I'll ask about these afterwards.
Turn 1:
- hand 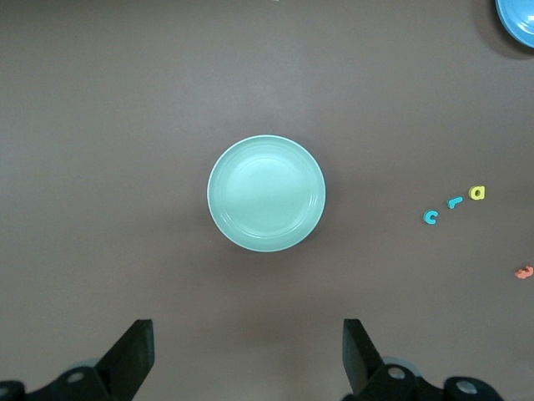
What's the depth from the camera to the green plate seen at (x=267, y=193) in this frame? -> 22.0 inches
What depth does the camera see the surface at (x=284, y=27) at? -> 20.4 inches
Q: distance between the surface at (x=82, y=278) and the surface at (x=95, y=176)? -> 7.3 inches
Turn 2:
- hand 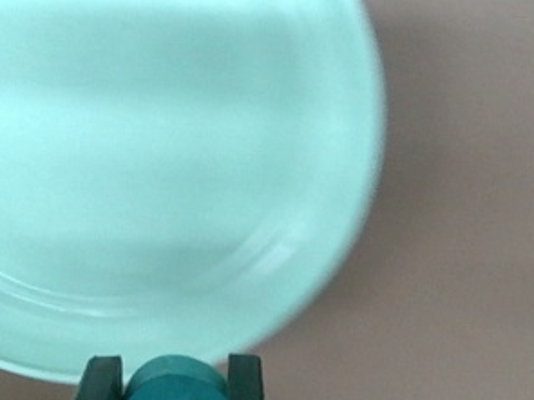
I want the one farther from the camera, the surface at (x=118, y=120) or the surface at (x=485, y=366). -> the surface at (x=485, y=366)
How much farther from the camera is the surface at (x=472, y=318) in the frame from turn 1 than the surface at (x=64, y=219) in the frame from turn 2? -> 14.3 inches
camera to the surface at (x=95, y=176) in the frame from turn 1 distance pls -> 21.5 inches
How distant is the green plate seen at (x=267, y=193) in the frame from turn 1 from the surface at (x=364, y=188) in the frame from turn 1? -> 6.7 inches
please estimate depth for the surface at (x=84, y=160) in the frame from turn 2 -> 9.9 inches
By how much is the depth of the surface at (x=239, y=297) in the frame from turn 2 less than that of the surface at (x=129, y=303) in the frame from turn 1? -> 12.9 inches
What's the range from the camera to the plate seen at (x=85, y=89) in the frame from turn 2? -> 9.6 inches
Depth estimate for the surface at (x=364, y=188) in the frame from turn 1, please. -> 22.4 inches
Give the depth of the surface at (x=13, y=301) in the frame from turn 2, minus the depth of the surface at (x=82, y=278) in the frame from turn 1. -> -12.4 inches
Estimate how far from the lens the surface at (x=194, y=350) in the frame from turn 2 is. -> 10.2 inches
